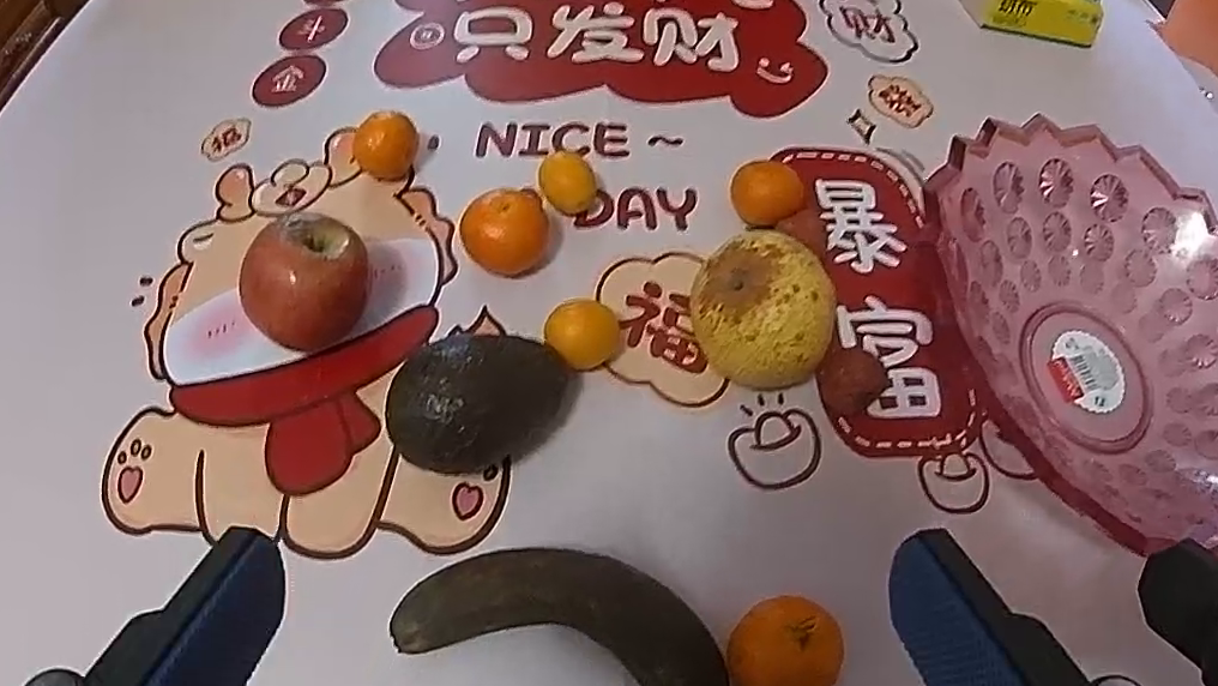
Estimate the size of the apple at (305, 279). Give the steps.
Real span ≈ 6.5 cm
Edges: (278, 344), (332, 217)
Apparent span = √((332 − 278)² + (344 − 217)²) = 138 px
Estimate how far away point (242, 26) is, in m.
0.523
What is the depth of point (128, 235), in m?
0.396
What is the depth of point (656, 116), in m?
0.448
